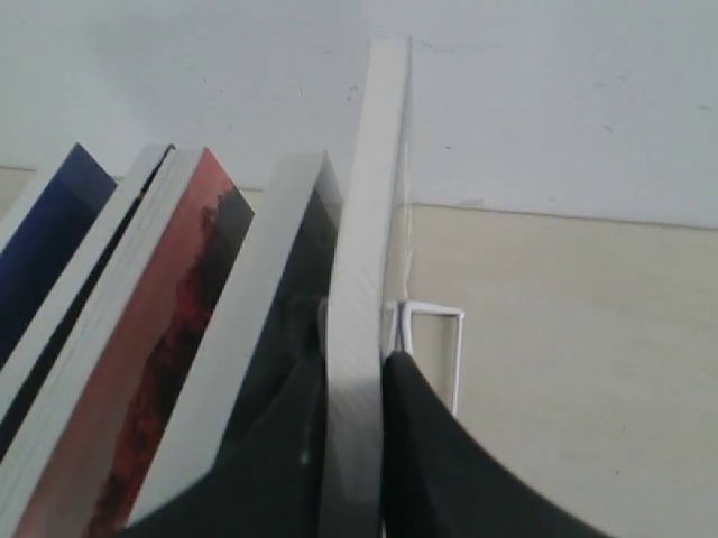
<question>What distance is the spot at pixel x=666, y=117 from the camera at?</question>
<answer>It's 31.8 centimetres away.</answer>
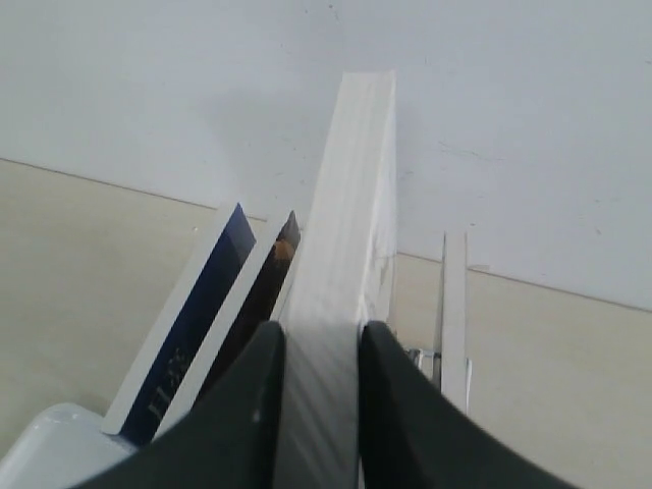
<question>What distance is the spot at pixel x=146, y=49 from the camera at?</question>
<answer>It's 46.2 centimetres away.</answer>
